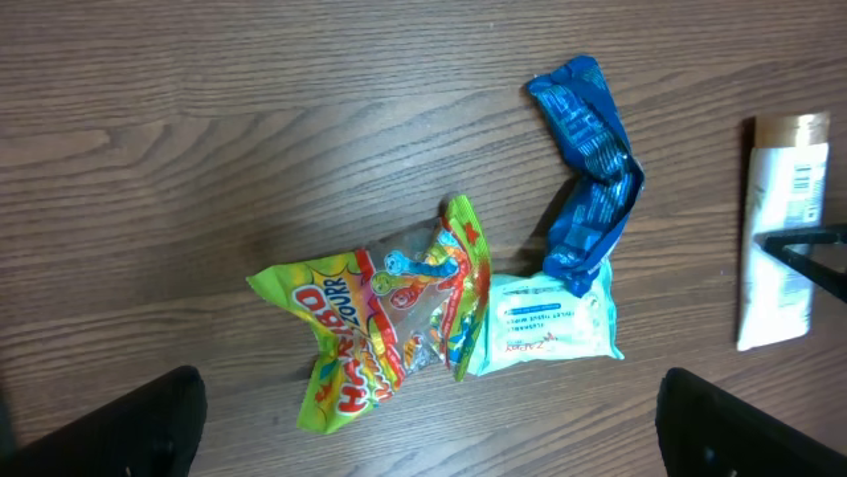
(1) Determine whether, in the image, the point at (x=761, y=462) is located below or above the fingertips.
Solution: Below.
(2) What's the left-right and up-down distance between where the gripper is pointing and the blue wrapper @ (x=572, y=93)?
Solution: Right 4.3 in, then up 1.2 in.
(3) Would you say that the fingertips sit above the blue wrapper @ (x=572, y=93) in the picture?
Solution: No.
